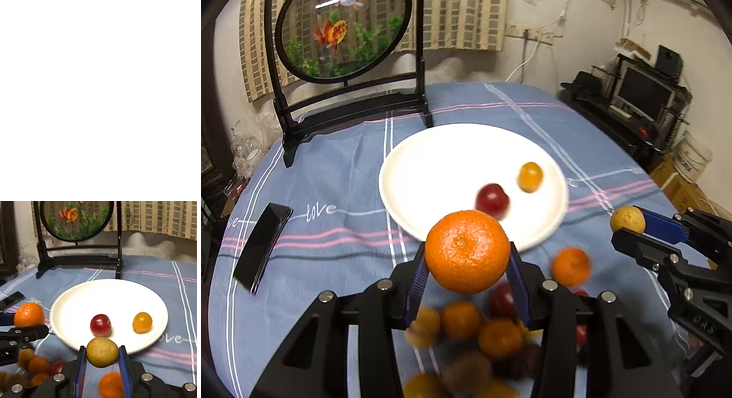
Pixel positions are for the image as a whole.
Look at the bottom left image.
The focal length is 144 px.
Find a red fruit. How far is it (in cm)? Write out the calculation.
Position in the image: (101, 325)
Endpoints: (90, 325), (111, 325)
Size in the image = 111 - 90 = 21 px
True size ~ 4.1 cm
Distance from the camera = focal length * true size / size in the image = 144 * 4.1 / 21 = 28.1 cm
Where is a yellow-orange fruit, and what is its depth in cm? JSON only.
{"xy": [142, 322], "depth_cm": 26.6}
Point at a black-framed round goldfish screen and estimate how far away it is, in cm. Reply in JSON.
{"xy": [77, 205], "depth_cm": 41.2}
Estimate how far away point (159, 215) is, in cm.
77.6
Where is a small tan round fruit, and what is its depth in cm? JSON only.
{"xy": [102, 351], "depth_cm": 11.1}
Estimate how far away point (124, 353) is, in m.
0.108
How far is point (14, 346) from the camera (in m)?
0.101
